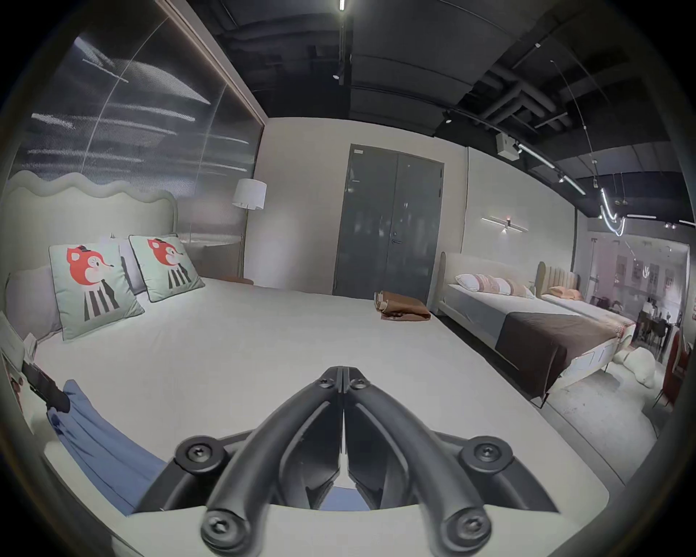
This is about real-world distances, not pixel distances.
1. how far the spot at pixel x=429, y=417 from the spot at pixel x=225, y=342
Around 0.62 metres, point to point.
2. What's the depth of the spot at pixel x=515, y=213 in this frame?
I'd say 2.77 metres.
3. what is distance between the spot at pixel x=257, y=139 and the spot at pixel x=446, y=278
Roughly 3.50 metres in a straight line.
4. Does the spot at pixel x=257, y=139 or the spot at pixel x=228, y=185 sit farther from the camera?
The spot at pixel x=257, y=139 is the more distant one.
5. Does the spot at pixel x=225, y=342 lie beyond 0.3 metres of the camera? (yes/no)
yes
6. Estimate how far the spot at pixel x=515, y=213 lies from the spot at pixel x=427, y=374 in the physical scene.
3.83 metres or so.
